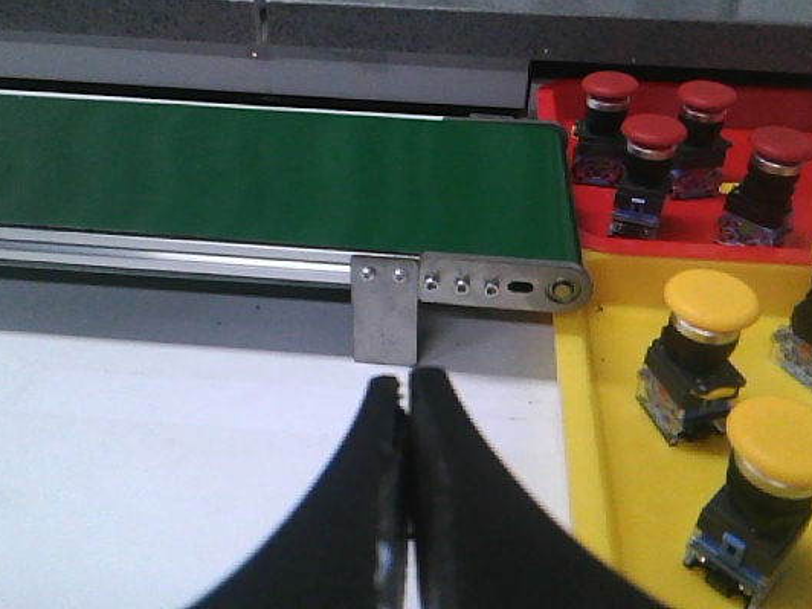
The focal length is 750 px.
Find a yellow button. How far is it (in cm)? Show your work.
Position in the image: (712, 299)
Opposite edges: (666, 300), (757, 300)
Span in the image = 757 − 666 = 91 px
Real span ≈ 3.6 cm
Depth = focal length × real span / span in the image = 750 × 3.6 / 91 = 29.7 cm
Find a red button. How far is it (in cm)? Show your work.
Position in the image: (609, 86)
Opposite edges: (582, 86), (638, 86)
Span in the image = 638 − 582 = 56 px
Real span ≈ 3.7 cm
Depth = focal length × real span / span in the image = 750 × 3.7 / 56 = 49.6 cm
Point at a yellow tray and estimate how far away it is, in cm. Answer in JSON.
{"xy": [640, 490], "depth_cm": 32.5}
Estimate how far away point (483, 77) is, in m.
0.631
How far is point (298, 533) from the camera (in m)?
0.073
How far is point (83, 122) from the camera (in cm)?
47.2
